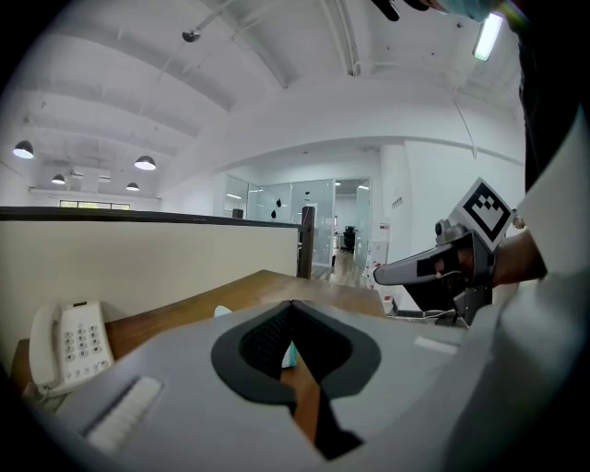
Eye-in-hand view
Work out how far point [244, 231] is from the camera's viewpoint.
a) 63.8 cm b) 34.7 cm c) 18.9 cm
a)
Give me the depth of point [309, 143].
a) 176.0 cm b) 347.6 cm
a)
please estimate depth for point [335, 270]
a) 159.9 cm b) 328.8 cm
b)
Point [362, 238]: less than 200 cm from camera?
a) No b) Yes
a)
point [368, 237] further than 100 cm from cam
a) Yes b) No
a)
